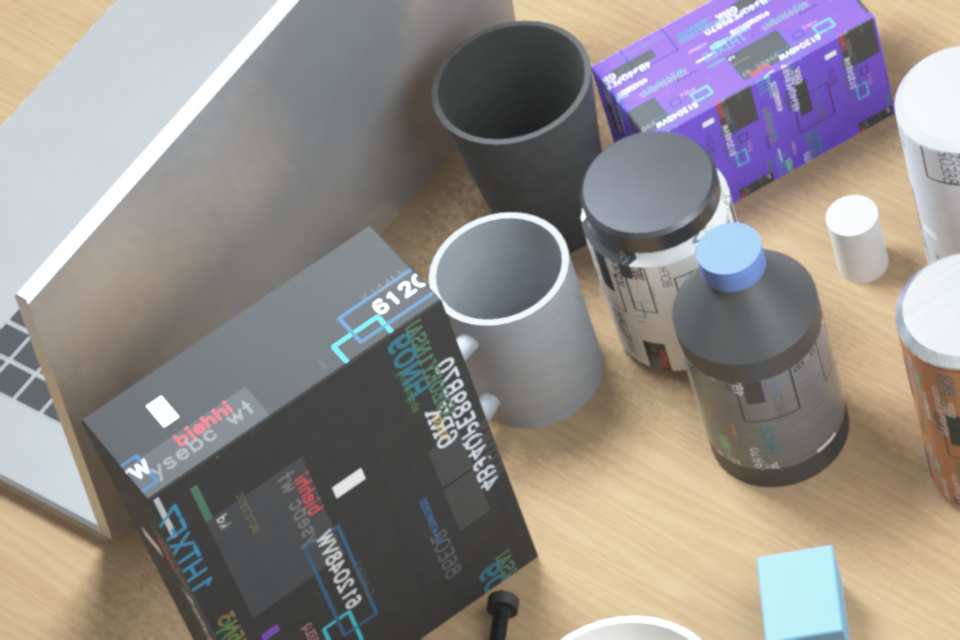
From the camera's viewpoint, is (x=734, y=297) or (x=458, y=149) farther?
(x=458, y=149)

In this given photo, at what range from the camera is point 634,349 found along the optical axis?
6.226ft

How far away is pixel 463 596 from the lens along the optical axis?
1.836 m

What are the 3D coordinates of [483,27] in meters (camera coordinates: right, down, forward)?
(0.002, -0.150, 1.986)

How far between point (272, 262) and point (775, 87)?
0.263m

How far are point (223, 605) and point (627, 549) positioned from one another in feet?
0.701

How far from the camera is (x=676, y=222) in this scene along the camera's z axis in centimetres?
181.9

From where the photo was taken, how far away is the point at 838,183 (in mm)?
1953

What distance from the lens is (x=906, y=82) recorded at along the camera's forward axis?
182.1cm

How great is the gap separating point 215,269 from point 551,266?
16.5 cm

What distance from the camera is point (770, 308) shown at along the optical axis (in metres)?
1.767

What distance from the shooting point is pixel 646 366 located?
1908mm

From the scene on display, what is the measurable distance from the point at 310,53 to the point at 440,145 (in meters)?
0.180

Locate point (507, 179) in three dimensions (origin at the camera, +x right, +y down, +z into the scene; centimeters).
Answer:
(1.4, -6.9, 190.7)

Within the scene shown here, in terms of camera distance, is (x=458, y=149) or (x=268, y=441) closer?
(x=268, y=441)

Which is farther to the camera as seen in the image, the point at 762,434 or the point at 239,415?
the point at 762,434

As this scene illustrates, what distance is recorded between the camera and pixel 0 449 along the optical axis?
195.4 cm
